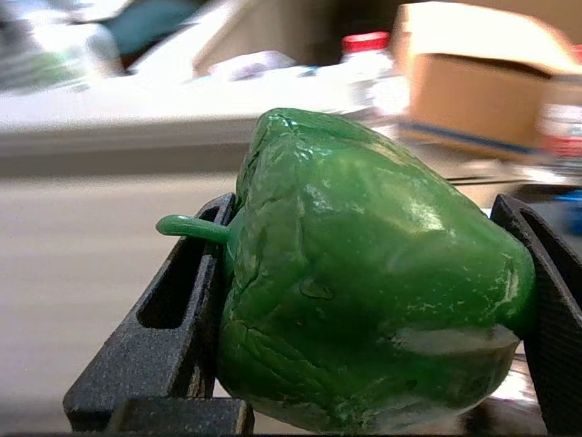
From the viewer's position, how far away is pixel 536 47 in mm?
624

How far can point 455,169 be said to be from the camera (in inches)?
26.65

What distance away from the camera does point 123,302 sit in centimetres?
59.5

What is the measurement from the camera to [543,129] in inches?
24.06

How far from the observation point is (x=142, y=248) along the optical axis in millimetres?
651

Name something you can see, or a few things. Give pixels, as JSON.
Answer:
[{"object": "cardboard box", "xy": [477, 86]}]

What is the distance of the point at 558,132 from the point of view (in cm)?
58.4
